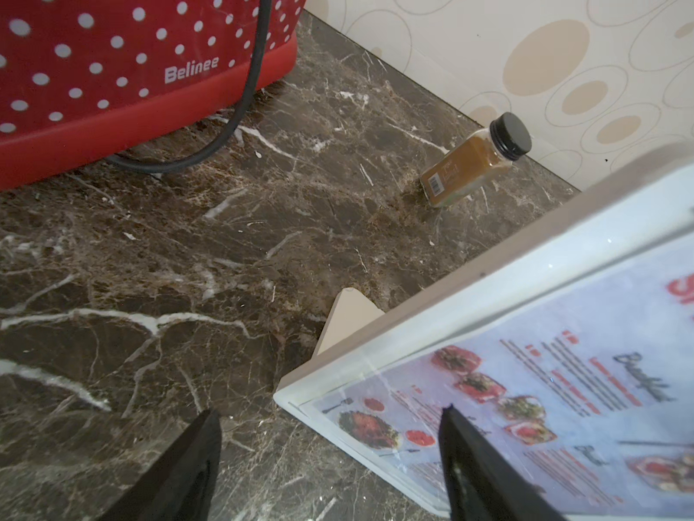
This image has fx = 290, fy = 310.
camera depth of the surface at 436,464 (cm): 17.2
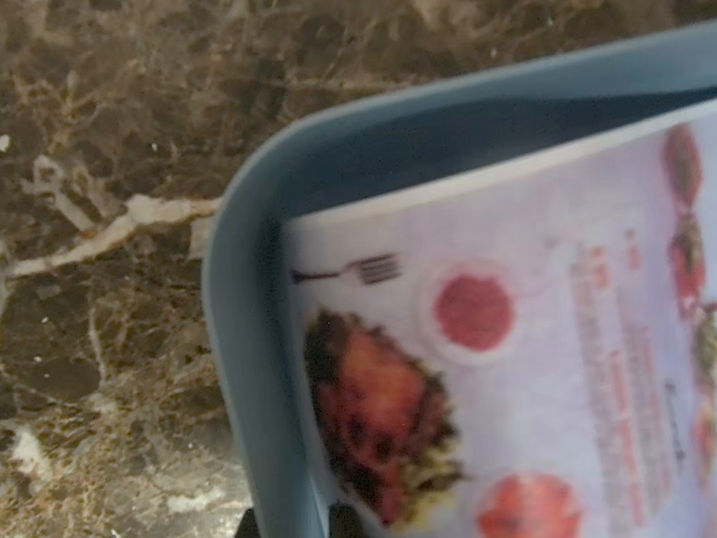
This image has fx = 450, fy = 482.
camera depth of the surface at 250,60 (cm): 10.7
